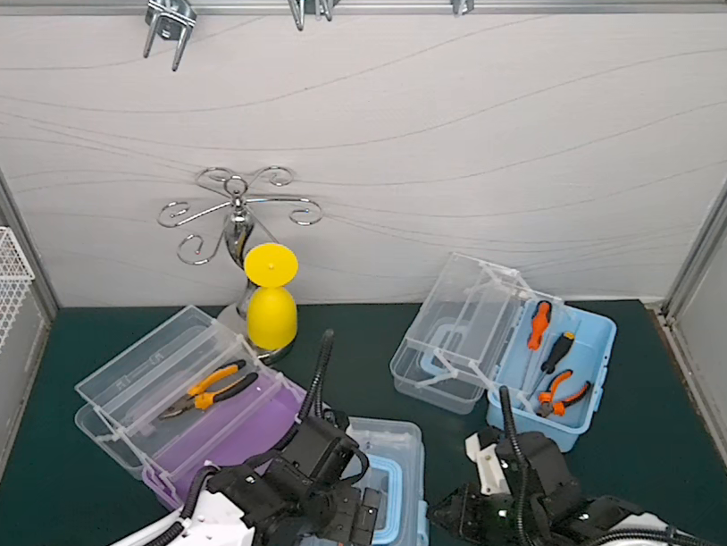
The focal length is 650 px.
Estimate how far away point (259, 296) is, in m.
0.98
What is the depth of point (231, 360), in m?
1.03
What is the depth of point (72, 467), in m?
1.00
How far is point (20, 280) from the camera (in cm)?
79.8
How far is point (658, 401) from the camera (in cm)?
110.9
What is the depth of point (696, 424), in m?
1.09
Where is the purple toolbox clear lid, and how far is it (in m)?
(175, 383), 0.988 m
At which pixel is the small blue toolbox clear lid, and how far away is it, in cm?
(456, 351), 103.9 cm
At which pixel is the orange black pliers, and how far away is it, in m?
(215, 387), 1.007 m
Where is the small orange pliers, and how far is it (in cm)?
(546, 402), 109.0 cm
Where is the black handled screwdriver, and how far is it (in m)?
(561, 348), 1.160 m
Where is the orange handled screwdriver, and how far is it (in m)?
(544, 315), 1.101 m
